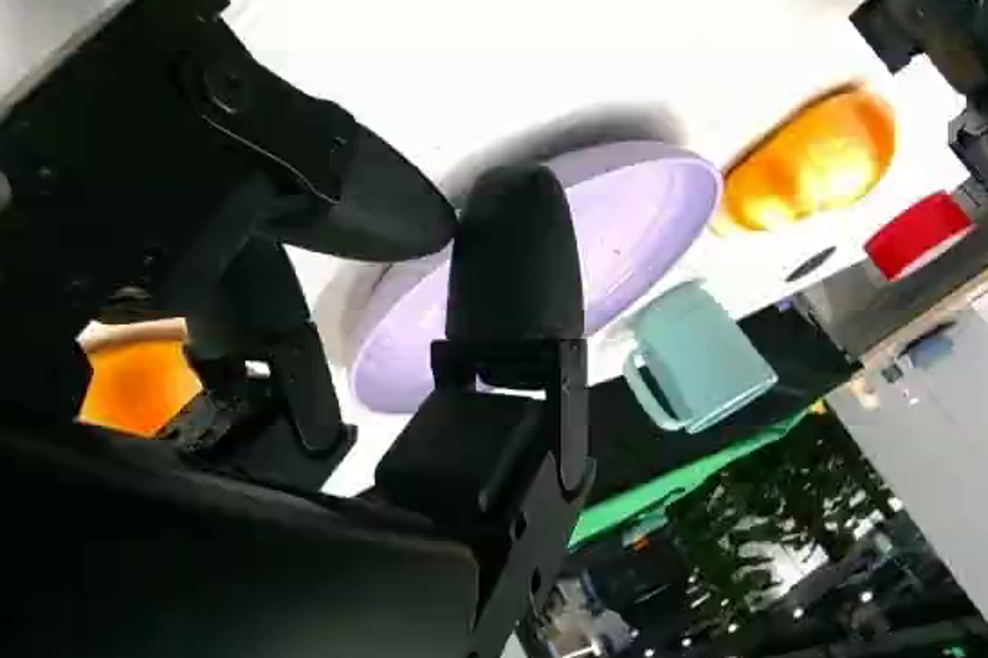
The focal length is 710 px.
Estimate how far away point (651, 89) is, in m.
0.269
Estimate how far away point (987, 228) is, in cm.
176.1
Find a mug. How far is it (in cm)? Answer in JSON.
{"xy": [709, 372], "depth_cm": 50.5}
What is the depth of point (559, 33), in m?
0.215
